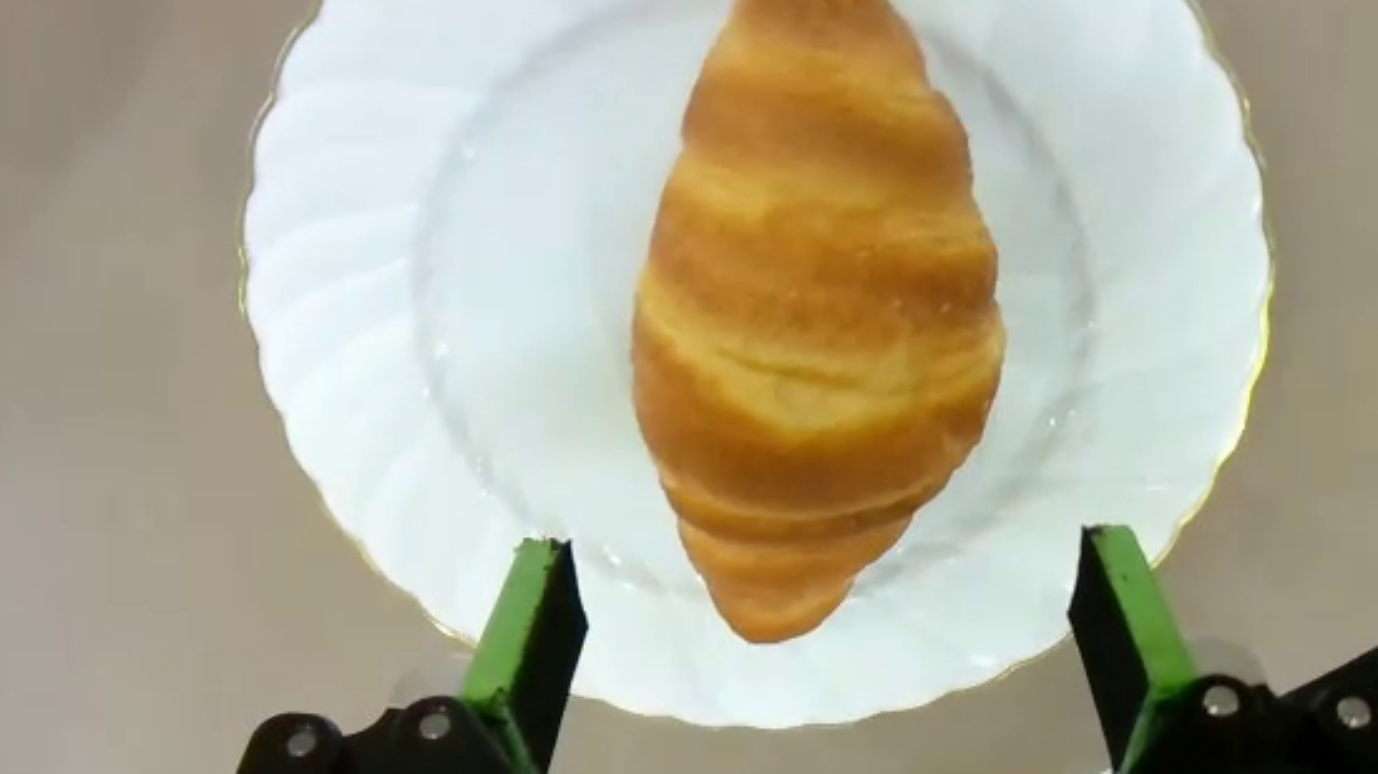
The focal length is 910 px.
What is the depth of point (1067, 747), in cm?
25.9
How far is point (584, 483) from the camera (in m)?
0.203
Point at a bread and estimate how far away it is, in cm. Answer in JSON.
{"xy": [821, 337], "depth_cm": 14.3}
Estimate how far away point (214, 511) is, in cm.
22.2
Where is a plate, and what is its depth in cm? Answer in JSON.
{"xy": [468, 139], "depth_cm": 16.9}
